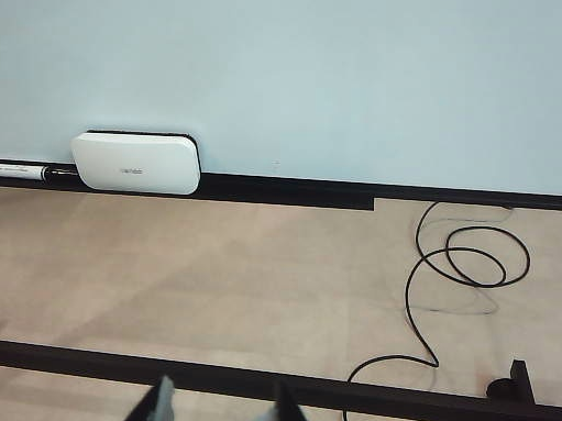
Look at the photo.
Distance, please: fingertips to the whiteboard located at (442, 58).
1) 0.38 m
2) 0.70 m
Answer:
1
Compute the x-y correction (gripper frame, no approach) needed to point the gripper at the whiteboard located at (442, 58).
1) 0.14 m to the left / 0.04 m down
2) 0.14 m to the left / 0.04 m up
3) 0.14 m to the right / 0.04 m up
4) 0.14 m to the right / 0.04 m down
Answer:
4
